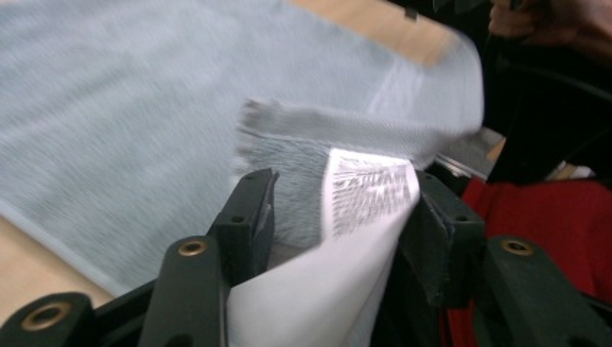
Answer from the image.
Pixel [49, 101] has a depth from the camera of 213 mm.
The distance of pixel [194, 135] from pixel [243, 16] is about 224 mm.
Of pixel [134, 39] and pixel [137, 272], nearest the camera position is pixel [137, 272].
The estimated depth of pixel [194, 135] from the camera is 230 mm.
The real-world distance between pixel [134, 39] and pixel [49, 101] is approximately 107 mm.
